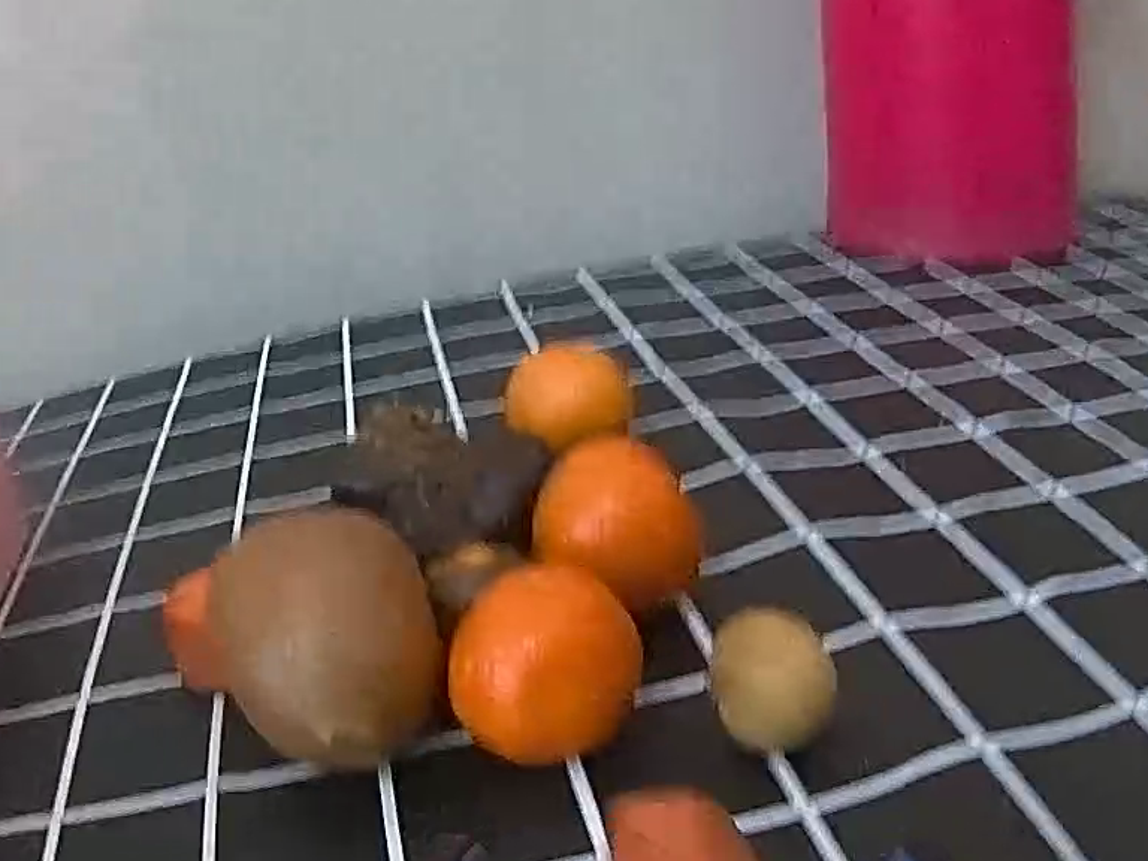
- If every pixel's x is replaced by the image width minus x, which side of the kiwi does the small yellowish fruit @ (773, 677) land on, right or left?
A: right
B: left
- B
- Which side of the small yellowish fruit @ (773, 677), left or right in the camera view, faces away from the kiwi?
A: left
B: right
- B
